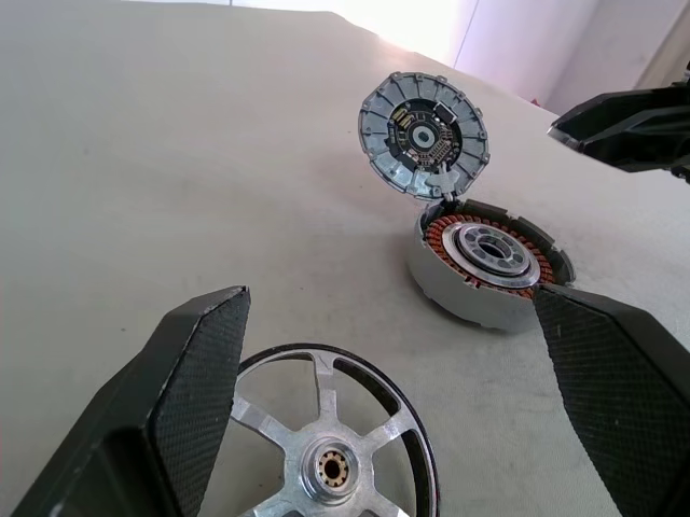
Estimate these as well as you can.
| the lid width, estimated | 7.7 cm |
